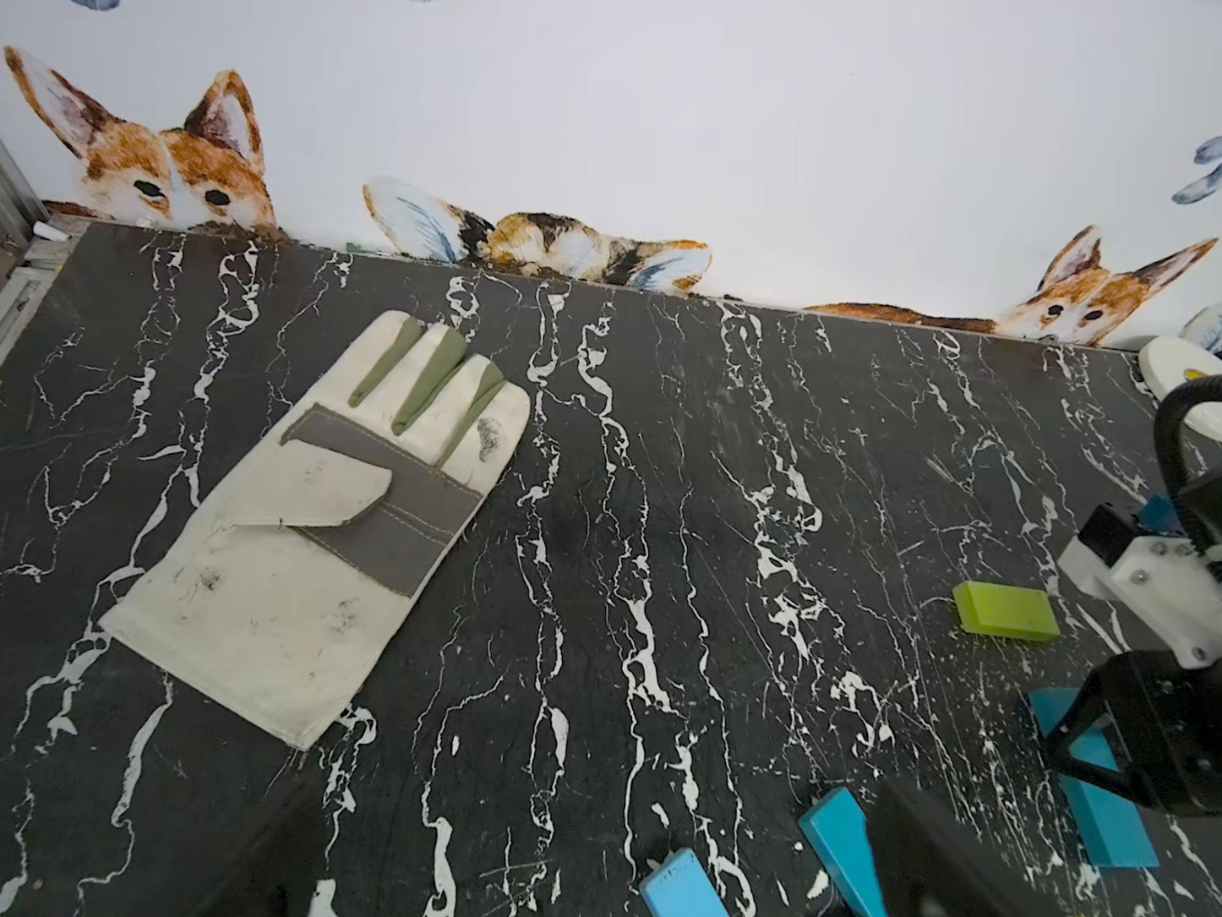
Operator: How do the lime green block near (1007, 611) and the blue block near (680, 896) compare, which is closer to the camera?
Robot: the blue block
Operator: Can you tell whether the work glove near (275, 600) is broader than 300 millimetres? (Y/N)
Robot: N
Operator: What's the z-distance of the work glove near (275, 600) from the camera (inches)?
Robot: 11.8 inches
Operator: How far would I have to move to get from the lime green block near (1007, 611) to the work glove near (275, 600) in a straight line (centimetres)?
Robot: 45.0 centimetres
